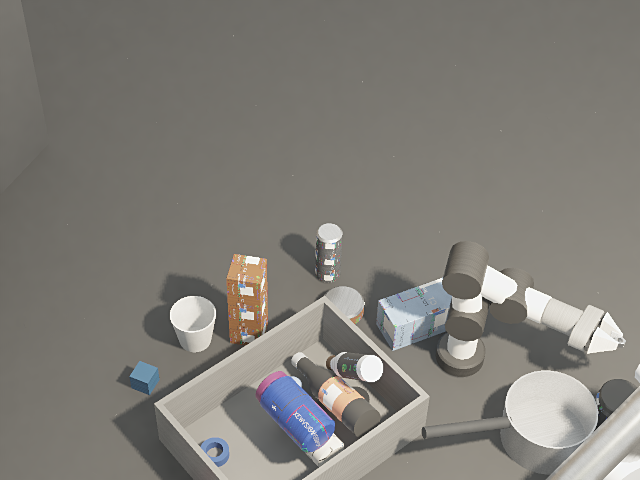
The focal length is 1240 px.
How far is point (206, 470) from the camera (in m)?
2.183
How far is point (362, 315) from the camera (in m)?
2.526
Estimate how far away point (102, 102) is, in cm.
293.9
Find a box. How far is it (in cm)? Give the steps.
Position in the image: (247, 299)
Opposite edges: (228, 300), (267, 299)
Size in the image = sqrt((267 - 228)^2 + (300 - 299)^2) = 39 px
Physical size ≈ 7.7 cm
Distance = focal length * physical size / size in the image = 1240 * 7.7 / 39 = 244.8 cm
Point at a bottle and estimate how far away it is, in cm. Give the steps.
Position in the image: (338, 396)
Opposite edges: (323, 403), (344, 381)
Size in the image = sqrt((344 - 323)^2 + (403 - 381)^2) = 30 px
Physical size ≈ 5.7 cm
Distance = focal length * physical size / size in the image = 1240 * 5.7 / 30 = 235.6 cm
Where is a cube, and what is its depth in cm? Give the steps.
Position in the image: (144, 378)
Opposite edges: (139, 390), (149, 365)
Size in the image = sqrt((149 - 139)^2 + (390 - 365)^2) = 27 px
Physical size ≈ 5.2 cm
Distance = focal length * physical size / size in the image = 1240 * 5.2 / 27 = 238.8 cm
